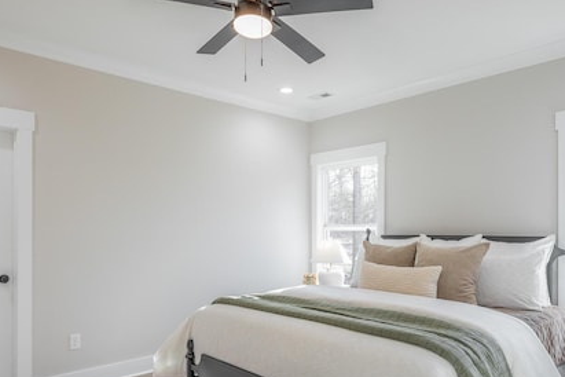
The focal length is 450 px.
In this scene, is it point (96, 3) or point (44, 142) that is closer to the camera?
point (96, 3)

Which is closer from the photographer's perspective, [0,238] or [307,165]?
[0,238]

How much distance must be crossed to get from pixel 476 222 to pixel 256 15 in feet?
8.54

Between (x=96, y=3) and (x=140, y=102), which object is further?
(x=140, y=102)

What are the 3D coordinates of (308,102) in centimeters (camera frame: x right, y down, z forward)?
(30, -94, 501)

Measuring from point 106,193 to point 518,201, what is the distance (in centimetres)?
341

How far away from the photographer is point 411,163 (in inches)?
172

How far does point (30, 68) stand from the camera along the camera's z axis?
3.53 m

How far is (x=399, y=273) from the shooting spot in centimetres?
326

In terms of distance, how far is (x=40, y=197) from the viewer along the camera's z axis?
350 centimetres

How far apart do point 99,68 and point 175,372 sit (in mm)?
2516

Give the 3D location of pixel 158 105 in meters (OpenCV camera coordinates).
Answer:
(-1.12, -0.74, 4.20)

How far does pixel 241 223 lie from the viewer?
471 cm

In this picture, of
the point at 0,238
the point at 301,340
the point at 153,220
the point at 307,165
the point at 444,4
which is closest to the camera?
the point at 301,340

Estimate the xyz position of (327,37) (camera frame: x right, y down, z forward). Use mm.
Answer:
(338, -1094, 3360)

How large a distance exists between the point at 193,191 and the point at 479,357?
308 centimetres

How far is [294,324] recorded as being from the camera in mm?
2479

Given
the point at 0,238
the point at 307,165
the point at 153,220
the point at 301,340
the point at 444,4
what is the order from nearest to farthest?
1. the point at 301,340
2. the point at 444,4
3. the point at 0,238
4. the point at 153,220
5. the point at 307,165

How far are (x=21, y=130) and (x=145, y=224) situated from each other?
3.88 feet

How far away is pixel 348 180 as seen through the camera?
516 cm

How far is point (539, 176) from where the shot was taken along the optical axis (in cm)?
343

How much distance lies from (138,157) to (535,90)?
3.36 meters

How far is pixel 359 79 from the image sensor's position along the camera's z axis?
13.9 ft
